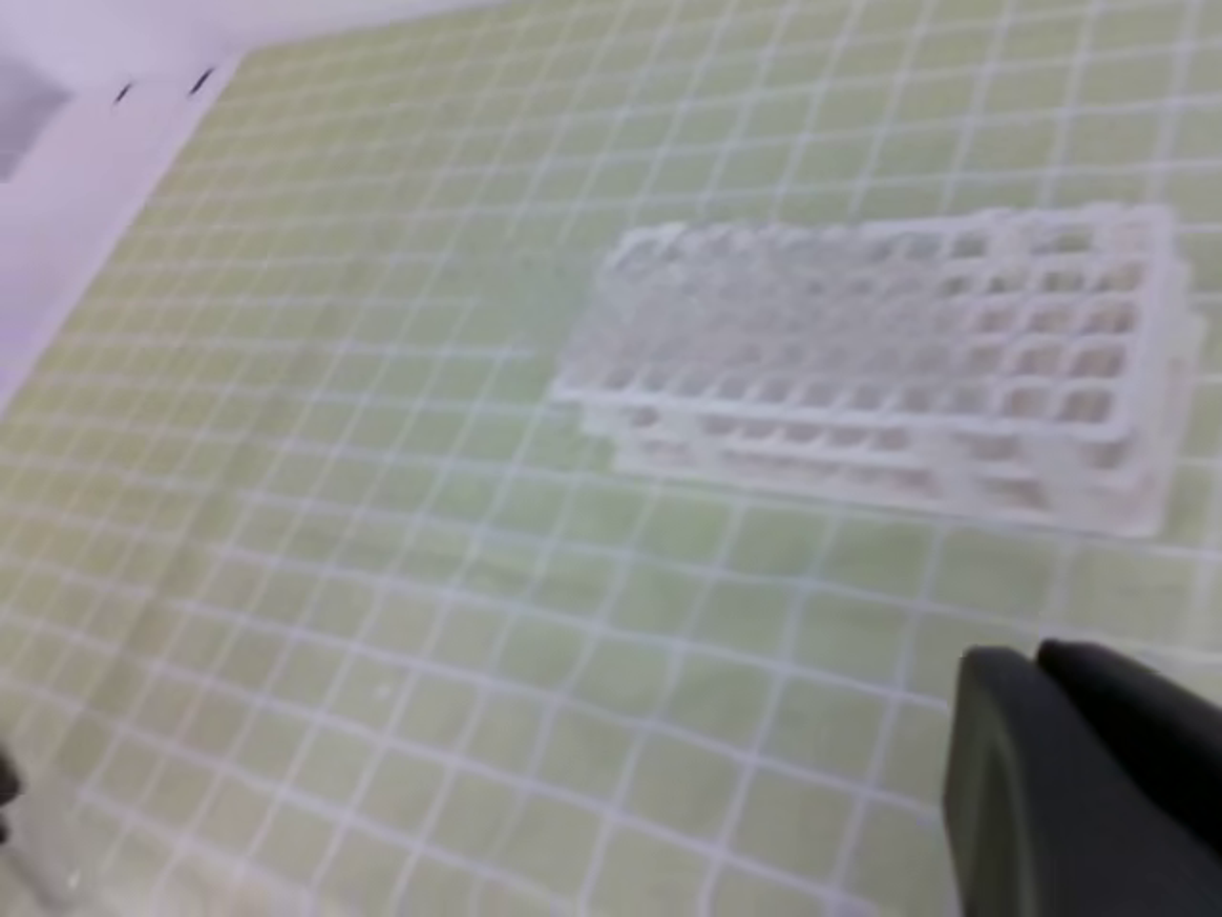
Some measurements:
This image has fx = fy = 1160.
Query: What is the maximum extent of the test tube holder?
Result: about 25.7 cm
Query: Tell me how wide the test tube holder is.
Result: about 11.8 cm
Query: How far off is the test tube holder from whoever took this picture?
Result: about 44.4 cm
